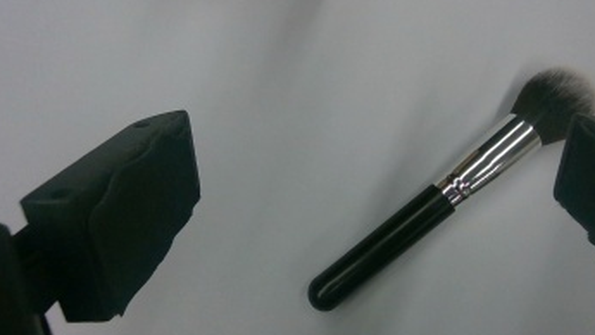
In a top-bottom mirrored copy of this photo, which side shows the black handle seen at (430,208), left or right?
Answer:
right
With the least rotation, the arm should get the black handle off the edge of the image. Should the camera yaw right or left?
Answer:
left
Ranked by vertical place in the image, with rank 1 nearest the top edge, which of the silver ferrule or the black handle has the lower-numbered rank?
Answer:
the silver ferrule
